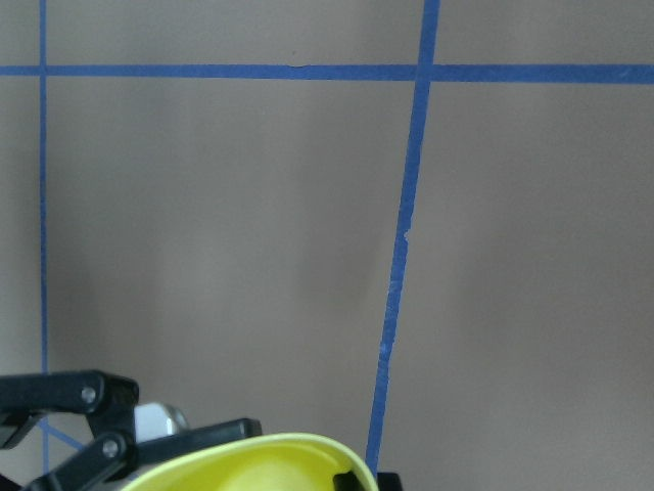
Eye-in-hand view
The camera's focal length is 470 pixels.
The spot at pixel (x=632, y=364) or the spot at pixel (x=26, y=227), farther from camera? Tell me briefly.

The spot at pixel (x=26, y=227) is further.

The spot at pixel (x=268, y=453) or the spot at pixel (x=111, y=359), farther from camera? Tell me briefly.

The spot at pixel (x=111, y=359) is further.

The spot at pixel (x=497, y=267) or the spot at pixel (x=115, y=57), farther from camera? Tell me briefly.

The spot at pixel (x=115, y=57) is further.

Depth to the spot at pixel (x=160, y=435), please. Tell me briefly.

The spot at pixel (x=160, y=435) sits about 0.165 metres away.

